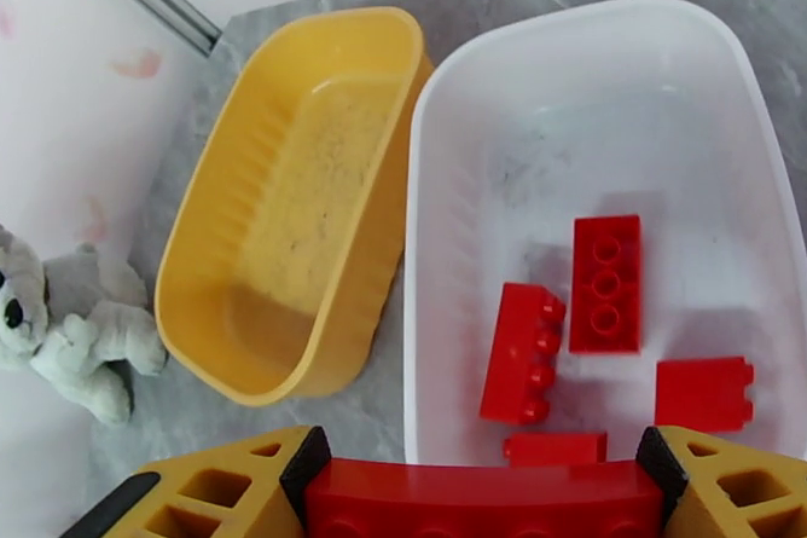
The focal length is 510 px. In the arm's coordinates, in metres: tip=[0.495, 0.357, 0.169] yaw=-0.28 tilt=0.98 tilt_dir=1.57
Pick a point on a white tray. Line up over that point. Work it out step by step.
White tray: at (587, 75)
Going straight down, the gripper lands at: (490, 455)
Error right in the picture: about 0.012 m
Error up in the picture: about 0.185 m
Picture right, in the arm's axes = (cos(yaw), sin(yaw)) = (cos(-0.28), sin(-0.28)) = (0.961, -0.276)
Picture up, in the arm's axes = (-sin(yaw), cos(yaw)) = (0.276, 0.961)
Move = error right * picture right + error up * picture up = 0.012 * (0.961, -0.276) + 0.185 * (0.276, 0.961) = (0.063, 0.174) m
New position = tip + move = (0.495, 0.357) + (0.063, 0.174) = (0.558, 0.531) m
Distance to move = sqrt(0.063^2 + 0.174^2) = 0.185 m
Already lined up (within 0.02 m)? 0.185 >= 0.02, so no
